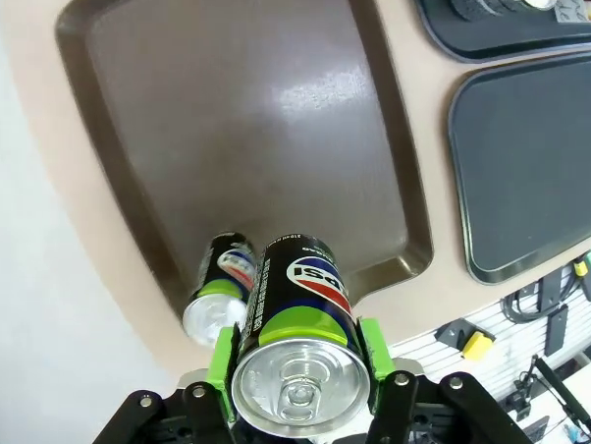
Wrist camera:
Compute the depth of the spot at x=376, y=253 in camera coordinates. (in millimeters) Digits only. 384
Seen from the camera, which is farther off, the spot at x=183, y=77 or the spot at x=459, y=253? spot at x=459, y=253
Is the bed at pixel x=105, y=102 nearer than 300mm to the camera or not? not in view
